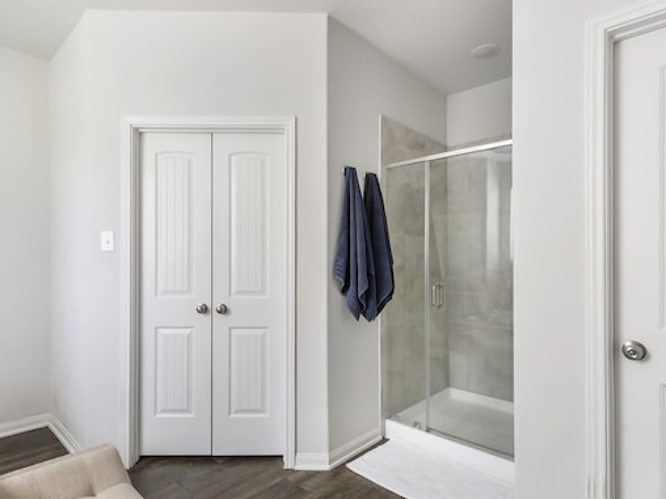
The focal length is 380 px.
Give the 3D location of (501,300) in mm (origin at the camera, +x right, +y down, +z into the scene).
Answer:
(1153, 357, 2730)

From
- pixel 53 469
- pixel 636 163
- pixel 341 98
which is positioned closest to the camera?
pixel 53 469

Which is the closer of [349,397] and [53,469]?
[53,469]

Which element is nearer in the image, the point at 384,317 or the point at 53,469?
the point at 53,469

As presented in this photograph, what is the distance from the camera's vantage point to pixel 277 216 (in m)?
2.29

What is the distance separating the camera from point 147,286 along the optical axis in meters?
2.20

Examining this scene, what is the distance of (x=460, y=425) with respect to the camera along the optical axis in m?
2.67

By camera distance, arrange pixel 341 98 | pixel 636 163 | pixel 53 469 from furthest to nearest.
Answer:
pixel 341 98 → pixel 636 163 → pixel 53 469

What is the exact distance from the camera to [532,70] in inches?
60.3

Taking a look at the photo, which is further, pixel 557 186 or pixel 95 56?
pixel 95 56

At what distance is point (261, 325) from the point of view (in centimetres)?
227

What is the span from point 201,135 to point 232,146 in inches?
7.9

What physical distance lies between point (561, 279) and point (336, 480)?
155 centimetres

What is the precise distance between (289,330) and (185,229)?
88 cm

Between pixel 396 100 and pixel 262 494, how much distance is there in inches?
106

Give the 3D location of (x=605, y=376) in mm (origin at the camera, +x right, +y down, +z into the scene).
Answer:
(927, 439, 1380)

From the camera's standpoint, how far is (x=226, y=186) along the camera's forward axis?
226 centimetres

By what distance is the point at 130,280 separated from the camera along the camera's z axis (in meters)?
2.11

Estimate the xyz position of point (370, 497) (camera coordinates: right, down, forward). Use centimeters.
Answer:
(19, 128, 194)

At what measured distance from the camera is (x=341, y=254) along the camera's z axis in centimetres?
229

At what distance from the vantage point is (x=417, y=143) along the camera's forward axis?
3069mm

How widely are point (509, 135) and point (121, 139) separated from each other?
2825mm

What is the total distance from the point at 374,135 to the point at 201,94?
45.2 inches
